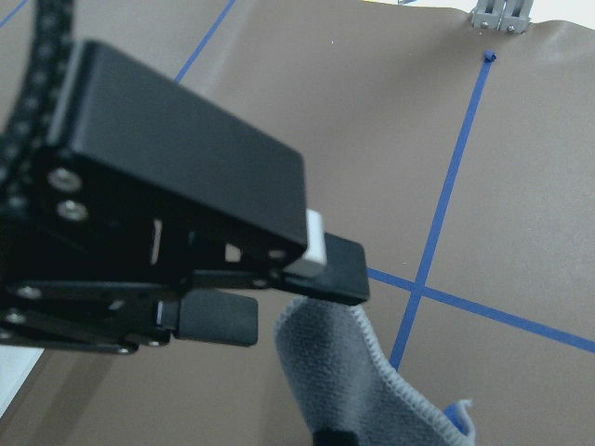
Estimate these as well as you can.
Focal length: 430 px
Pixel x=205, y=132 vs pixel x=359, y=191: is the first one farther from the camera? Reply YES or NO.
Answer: NO
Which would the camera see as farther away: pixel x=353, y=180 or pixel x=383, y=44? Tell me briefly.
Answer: pixel x=383, y=44
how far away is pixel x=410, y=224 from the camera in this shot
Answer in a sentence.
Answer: Its depth is about 455 millimeters.
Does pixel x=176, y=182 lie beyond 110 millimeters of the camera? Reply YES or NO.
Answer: NO
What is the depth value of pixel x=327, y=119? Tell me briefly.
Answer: 539 millimeters from the camera.
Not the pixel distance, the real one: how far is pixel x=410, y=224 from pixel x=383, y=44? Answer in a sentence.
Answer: I get 278 millimeters.
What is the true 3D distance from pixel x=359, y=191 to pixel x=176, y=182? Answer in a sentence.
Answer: They're about 408 millimeters apart.
